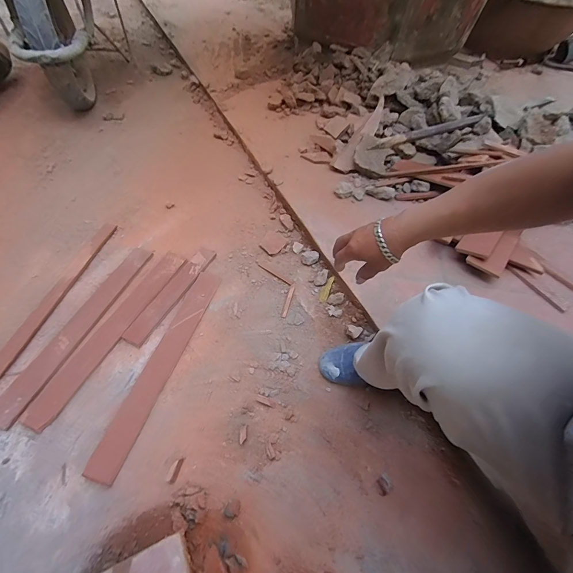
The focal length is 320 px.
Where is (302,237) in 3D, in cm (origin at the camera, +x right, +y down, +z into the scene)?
(4.8, -14.7, 97.4)

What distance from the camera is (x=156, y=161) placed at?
1174 millimetres

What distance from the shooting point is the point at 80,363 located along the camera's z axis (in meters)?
0.708

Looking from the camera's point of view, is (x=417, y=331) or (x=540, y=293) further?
(x=540, y=293)

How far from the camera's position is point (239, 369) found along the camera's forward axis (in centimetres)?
72.8

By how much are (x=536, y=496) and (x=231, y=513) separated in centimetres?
46.2

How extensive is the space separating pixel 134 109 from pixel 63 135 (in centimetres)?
31.1

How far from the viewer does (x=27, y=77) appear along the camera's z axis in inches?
59.66

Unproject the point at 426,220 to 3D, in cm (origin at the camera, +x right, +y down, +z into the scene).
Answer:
(18.6, -8.8, 42.8)

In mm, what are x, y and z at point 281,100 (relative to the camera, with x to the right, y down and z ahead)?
(-21, -800, 1384)

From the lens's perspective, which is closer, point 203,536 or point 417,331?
point 417,331

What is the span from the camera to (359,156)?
3.522 ft

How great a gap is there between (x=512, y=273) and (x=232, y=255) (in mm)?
789

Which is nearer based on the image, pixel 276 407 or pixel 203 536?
pixel 203 536

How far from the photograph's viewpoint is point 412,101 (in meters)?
1.221

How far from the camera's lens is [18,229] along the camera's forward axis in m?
0.959

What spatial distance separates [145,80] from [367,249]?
1691 mm

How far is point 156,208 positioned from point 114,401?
0.612 meters

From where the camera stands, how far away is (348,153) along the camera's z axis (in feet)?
3.606

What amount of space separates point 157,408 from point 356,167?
941 mm

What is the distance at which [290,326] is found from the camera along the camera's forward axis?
800 millimetres

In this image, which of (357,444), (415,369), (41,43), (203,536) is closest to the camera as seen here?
(415,369)

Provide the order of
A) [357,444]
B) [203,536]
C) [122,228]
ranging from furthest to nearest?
[122,228] > [357,444] > [203,536]
